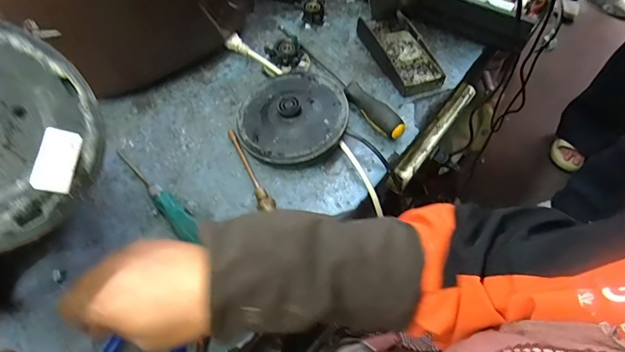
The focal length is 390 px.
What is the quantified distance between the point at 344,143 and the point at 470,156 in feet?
3.756

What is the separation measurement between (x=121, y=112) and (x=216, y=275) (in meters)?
0.372

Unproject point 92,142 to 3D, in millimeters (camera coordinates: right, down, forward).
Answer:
(-151, -23, 271)

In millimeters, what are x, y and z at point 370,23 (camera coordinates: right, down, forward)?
(95, -251, 647)

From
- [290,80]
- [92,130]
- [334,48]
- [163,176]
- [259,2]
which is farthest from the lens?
[259,2]

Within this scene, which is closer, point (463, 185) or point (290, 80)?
point (290, 80)

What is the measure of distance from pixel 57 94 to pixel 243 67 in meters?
0.370

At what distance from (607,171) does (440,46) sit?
931 mm

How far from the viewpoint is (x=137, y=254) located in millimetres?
316

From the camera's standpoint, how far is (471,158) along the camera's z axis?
4.975ft

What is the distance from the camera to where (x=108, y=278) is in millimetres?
300

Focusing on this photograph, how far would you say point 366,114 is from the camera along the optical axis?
544 mm

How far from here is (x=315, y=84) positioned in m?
0.539

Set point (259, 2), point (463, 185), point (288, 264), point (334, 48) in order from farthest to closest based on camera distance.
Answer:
point (463, 185), point (259, 2), point (334, 48), point (288, 264)

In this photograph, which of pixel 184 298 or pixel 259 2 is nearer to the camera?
pixel 184 298

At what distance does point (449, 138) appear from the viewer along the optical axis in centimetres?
138.0

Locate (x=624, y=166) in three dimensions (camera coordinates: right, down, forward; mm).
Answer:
(940, -28, 1187)

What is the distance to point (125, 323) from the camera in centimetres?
28.5

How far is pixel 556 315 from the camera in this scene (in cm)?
23.2

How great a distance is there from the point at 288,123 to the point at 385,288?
0.258 m

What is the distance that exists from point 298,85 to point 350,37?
0.584 feet

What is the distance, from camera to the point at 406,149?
524mm

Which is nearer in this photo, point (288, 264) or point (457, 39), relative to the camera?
point (288, 264)
